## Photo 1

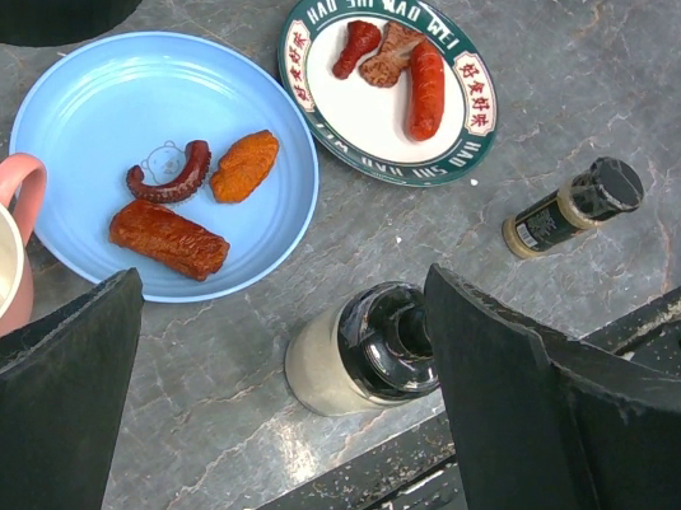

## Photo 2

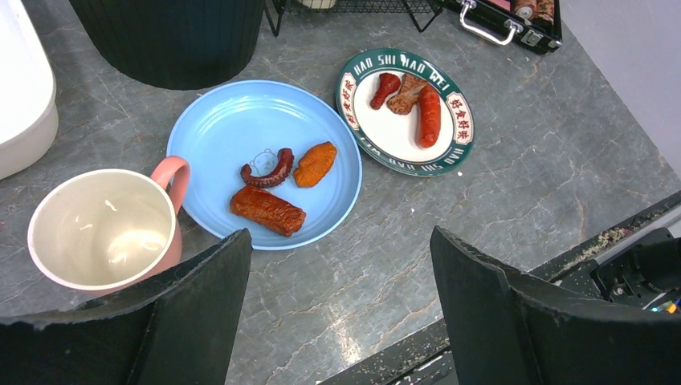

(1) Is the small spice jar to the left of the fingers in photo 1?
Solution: nope
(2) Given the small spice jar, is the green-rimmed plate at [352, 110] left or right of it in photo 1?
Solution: left
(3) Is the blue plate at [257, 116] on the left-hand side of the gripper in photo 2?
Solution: yep
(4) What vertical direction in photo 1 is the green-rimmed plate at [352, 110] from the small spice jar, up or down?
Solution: up
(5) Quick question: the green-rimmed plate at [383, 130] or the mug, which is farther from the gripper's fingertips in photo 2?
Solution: the green-rimmed plate
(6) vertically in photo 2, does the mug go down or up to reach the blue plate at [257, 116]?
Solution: up
